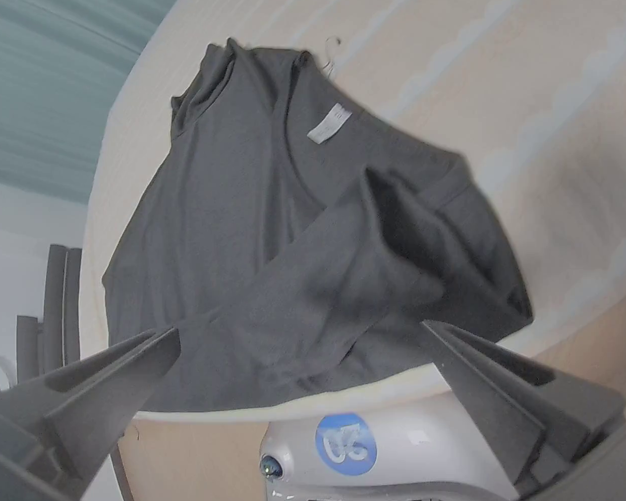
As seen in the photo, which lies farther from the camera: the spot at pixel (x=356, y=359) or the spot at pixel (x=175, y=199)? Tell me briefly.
The spot at pixel (x=175, y=199) is deeper.

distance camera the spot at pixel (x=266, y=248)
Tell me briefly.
I'd estimate 20.1 centimeters.

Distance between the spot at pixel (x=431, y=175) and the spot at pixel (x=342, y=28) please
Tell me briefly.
It's about 16.5 centimeters.

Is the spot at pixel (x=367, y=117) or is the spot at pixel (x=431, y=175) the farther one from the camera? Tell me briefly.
The spot at pixel (x=367, y=117), I'd say.

